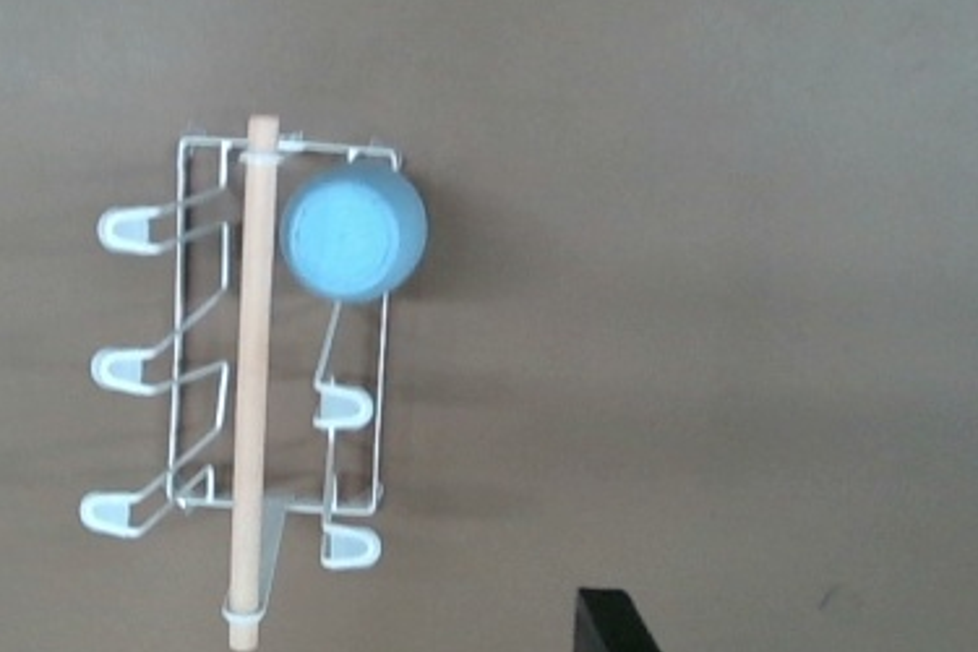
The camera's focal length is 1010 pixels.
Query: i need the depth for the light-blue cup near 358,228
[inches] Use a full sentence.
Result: From the lens, the light-blue cup near 358,228 is about 18.3 in away.
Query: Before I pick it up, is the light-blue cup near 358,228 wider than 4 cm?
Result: Yes
